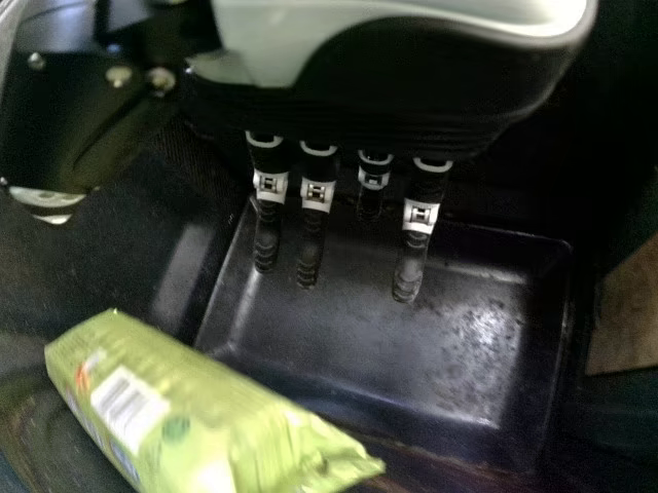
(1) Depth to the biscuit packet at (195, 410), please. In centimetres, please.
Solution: 9.2 centimetres
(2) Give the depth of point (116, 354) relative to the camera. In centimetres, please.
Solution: 11.6 centimetres
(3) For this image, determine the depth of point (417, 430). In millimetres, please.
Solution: 266 millimetres
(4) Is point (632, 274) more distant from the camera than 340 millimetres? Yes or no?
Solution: no
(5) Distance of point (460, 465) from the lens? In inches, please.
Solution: 9.1 inches
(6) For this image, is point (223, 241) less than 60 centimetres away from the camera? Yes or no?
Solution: yes
